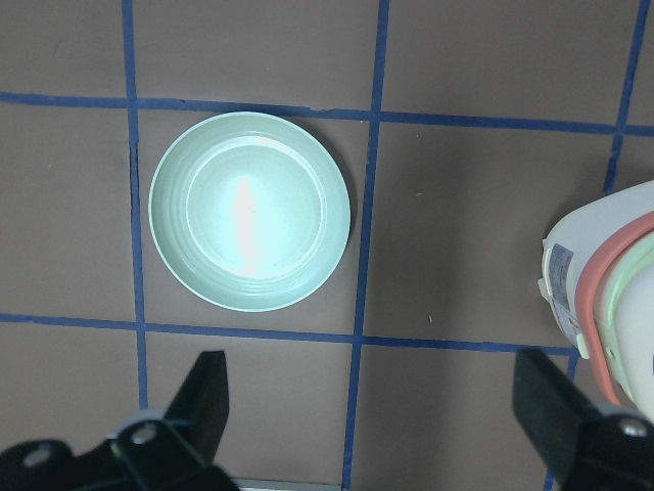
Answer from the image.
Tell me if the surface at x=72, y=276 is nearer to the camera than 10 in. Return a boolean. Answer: False
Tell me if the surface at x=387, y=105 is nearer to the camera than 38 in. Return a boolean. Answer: True
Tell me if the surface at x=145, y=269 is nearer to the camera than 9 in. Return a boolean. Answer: False
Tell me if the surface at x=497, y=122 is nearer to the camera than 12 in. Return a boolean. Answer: False
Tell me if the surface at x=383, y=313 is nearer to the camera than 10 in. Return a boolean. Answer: False
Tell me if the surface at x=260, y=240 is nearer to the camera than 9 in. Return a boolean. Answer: False
